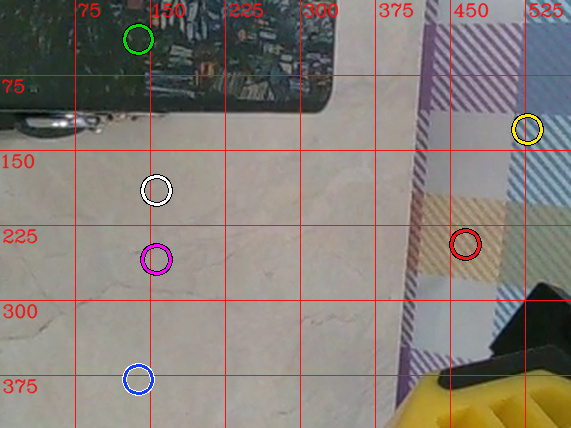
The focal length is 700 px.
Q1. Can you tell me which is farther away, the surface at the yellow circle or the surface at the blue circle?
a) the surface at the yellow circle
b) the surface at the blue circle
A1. a) the surface at the yellow circle

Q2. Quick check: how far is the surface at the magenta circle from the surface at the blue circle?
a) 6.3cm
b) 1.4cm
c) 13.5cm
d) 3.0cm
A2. a) 6.3cm

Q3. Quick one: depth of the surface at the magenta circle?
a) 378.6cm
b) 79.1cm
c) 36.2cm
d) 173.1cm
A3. c) 36.2cm

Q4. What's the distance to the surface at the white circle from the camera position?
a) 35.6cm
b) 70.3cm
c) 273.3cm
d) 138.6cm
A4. a) 35.6cm

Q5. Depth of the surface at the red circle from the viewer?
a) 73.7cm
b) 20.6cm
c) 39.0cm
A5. a) 73.7cm

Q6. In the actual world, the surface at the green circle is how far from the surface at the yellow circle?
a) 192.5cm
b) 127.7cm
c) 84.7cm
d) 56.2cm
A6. d) 56.2cm

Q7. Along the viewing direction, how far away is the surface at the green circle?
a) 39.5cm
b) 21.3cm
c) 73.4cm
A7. b) 21.3cm

